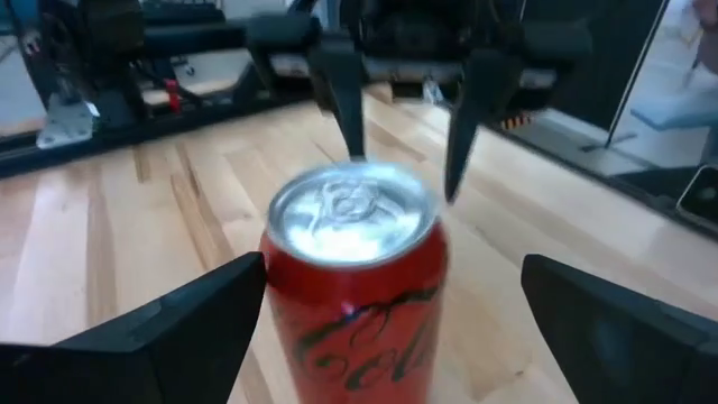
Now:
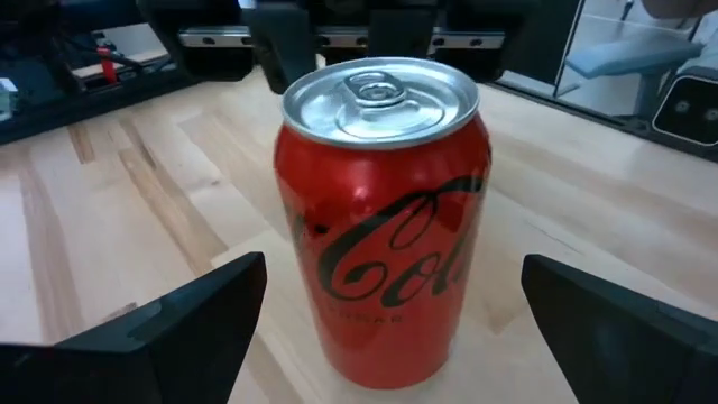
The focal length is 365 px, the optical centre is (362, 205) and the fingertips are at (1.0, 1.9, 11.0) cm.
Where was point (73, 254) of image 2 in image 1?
[119, 267]
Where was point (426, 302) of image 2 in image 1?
[387, 387]
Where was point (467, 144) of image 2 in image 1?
[421, 259]
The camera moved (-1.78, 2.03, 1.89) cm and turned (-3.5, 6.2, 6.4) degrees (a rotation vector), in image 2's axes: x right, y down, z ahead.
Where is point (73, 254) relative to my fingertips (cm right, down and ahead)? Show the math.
Same point in image 1: (119, 267)
Lens distortion: small
With the camera's turn undone = (119, 267) rotated by (3.5, -6.2, -6.4) degrees = (69, 279)
Disparity in y = 279 − 254 = 25 px
Pixels from centre = 279 − 205 = 74 px
Depth = (focal length × move down − pixels from centre × move ahead) / disparity = (365 × 2.03 − 74 × 1.89) / 25 = (740.95 − 139.86) / 25 = 601.09 / 25 = 24.0 cm
Right of the camera ≈ -19.3 cm
Down from the camera ≈ 3.2 cm
Offset = (right, down, depth) − fingertips = (-19.3, 3.2, 24.0) − (1.0, 1.9, 11.0) = (-20.3, 1.3, 13.0) cm
Between the fingers? no
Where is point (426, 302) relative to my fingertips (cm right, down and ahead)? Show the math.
Same point in image 1: (387, 387)
Lens distortion: small
With the camera's turn undone = (387, 387) rotated by (3.5, -6.2, -6.4) degrees = (366, 358)
Disparity in x = 366 − 426 = -60 px
Pixels from centre = 366 − 362 = 4 px
Depth = (focal length × move right − pixels from centre × move ahead) / disparity = (365 × (-1.78) − 4 × 1.89) / (-60) = (-649.7 − 7.56) / (-60) = -657.26 / (-60) = 11.0 cm
Right of the camera = (x − centre x) × depth / focal length = (426 − 362) × 11.0 / 365 = 1.9 cm
Down from the camera = (y − centre y) × depth / focal length = (302 − 205) × 11.0 / 365 = 2.9 cm
Offset = (right, down, depth) − fingertips = (1.9, 2.9, 11.0) − (1.0, 1.9, 11.0) = (0.9, 1.0, 0.0) cm
Between the fingers? yes
